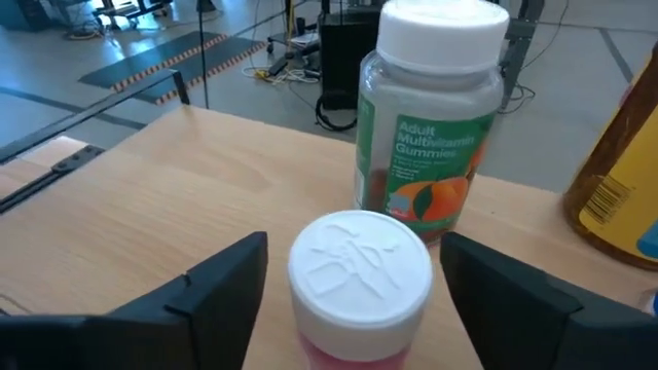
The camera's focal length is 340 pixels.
Question: In 'the green-labelled white-capped bottle @ <437, 122> is ___ the camera than the pink-labelled bottle @ <359, 276>', which phrase, farther from or closer to, would make the sentence wrong?
a) farther from
b) closer to
Answer: b

Question: Trimming the image from the bottom edge upward, which of the green-labelled white-capped bottle @ <437, 122> or the pink-labelled bottle @ <359, 276> stays visible longer?
a) the green-labelled white-capped bottle
b) the pink-labelled bottle
Answer: a

